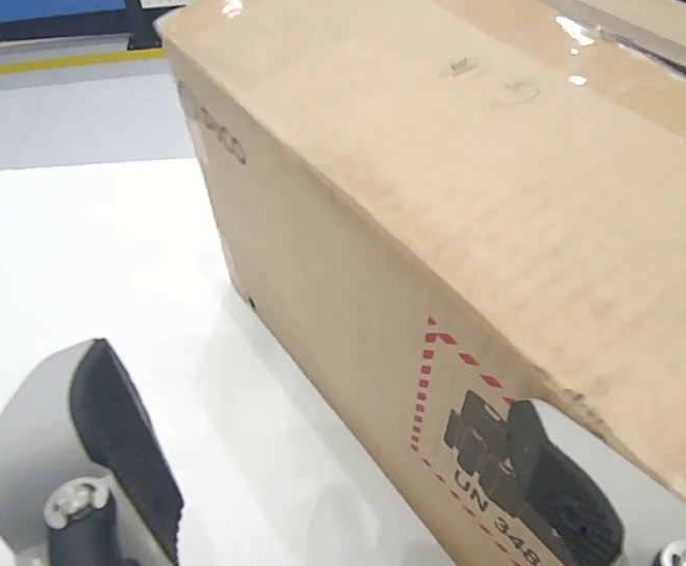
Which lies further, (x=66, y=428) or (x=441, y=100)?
(x=441, y=100)

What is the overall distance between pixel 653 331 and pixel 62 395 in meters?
0.121

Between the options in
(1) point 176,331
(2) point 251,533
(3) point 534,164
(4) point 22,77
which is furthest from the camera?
(4) point 22,77

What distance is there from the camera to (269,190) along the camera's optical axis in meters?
0.199

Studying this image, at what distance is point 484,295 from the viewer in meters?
0.120

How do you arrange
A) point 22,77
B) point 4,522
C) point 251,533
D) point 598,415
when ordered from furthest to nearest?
point 22,77, point 251,533, point 598,415, point 4,522

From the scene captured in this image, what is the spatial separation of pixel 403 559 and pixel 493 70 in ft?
0.675

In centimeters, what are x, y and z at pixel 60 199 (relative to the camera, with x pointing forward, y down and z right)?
(42.3, -6.9, -23.4)

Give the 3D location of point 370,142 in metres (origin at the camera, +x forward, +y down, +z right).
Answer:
(0.155, -0.042, 0.008)

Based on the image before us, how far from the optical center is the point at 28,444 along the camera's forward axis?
0.080 metres

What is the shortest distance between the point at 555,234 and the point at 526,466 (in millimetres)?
60

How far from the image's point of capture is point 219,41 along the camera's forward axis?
7.98 inches

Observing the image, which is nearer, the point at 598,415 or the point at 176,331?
the point at 598,415

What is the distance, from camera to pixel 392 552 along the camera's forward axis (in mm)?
220

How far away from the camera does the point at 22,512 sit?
0.076m

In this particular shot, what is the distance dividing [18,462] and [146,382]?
0.231 m

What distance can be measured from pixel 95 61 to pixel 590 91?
229.6cm

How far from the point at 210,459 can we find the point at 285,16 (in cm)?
21.3

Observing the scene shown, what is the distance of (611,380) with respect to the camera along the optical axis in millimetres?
101

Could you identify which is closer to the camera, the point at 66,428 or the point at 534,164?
the point at 66,428

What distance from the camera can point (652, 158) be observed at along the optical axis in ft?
0.439

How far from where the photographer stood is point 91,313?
13.27 inches

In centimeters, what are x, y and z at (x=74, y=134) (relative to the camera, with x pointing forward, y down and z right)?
(166.9, -47.6, -86.4)
